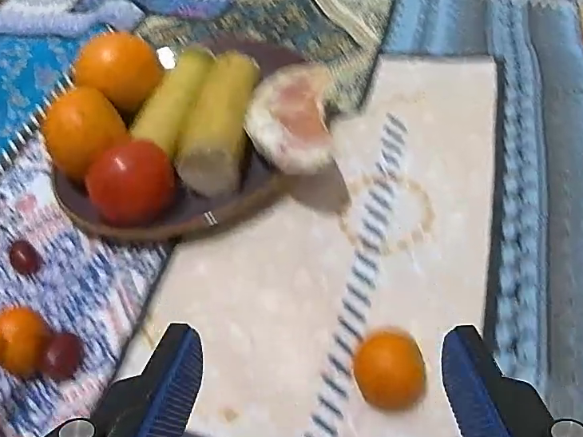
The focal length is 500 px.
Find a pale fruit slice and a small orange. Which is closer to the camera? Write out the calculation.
Pale fruit slice: at (294, 118), depth ≈ 27.7 cm
Small orange: at (17, 341), depth ≈ 20.7 cm
Compare the depths: 20.7 < 27.7
Closer: small orange
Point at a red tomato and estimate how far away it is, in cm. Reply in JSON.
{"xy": [129, 180], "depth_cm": 24.7}
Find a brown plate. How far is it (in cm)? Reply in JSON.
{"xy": [162, 228], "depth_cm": 25.8}
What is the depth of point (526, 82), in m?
0.32
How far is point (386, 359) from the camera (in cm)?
19.5
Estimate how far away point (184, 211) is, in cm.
27.6
